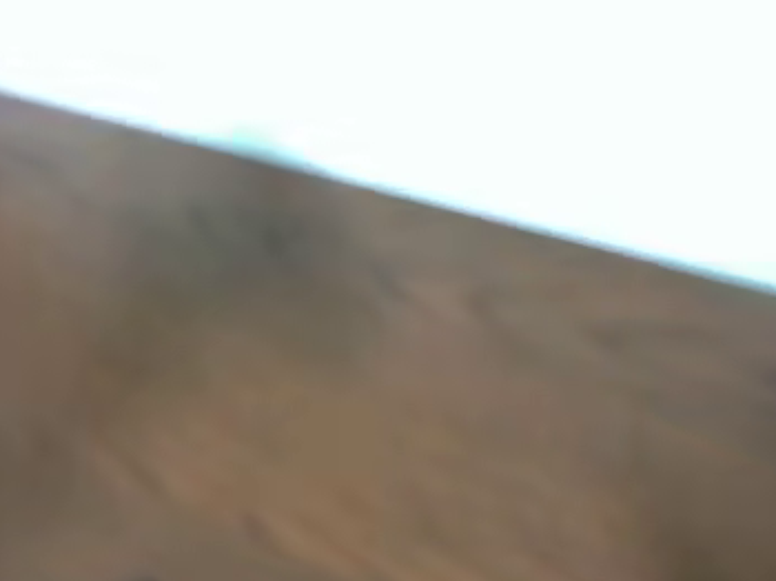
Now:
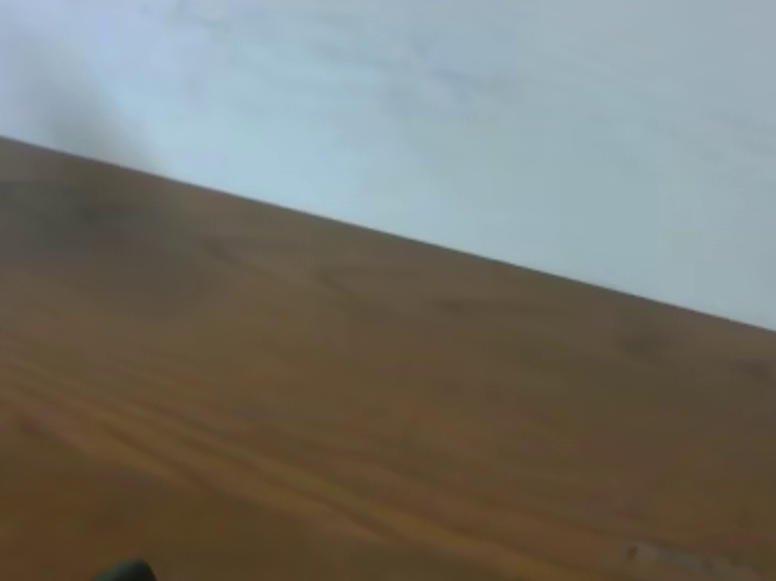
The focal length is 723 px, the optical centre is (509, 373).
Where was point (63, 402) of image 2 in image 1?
[274, 489]
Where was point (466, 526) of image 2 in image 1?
out of view
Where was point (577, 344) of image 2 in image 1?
[725, 381]
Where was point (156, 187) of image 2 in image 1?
[323, 192]
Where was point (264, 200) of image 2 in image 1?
[421, 196]
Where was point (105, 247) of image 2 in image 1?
[288, 286]
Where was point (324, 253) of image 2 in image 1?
[479, 271]
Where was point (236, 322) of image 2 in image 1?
[403, 379]
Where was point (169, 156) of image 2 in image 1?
[332, 157]
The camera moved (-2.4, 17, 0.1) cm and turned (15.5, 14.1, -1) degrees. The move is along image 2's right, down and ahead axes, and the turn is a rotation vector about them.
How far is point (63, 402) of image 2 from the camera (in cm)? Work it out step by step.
Match in image 1: (274, 489)
Lens distortion: small
Corrected for the turn = (274, 489) rotated by (-15.5, -14.1, 1) degrees = (15, 729)
Parallax in y = 729 − 402 = 327 px
Pixels from centre = 729 − 373 = 356 px
Depth = (focal length × move down − pixels from centre × move ahead) / parallax = (723 × 17 − 356 × 0.1) / 327 = (12291 − 35.6) / 327 = 12255.4 / 327 = 37.5 cm
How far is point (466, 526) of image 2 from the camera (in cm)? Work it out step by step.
Match in image 1: out of view, so can't triangulate
Depth by eye ≈ 34.5 cm
